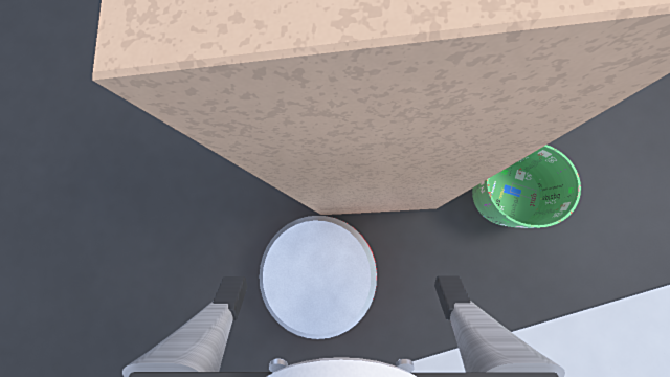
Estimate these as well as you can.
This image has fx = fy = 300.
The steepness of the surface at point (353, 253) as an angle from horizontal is 0°.
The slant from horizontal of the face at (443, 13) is 0°.
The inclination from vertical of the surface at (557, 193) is 5°.
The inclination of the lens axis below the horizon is 77°.
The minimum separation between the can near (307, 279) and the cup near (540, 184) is 3 inches.
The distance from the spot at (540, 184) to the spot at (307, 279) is 7 inches.
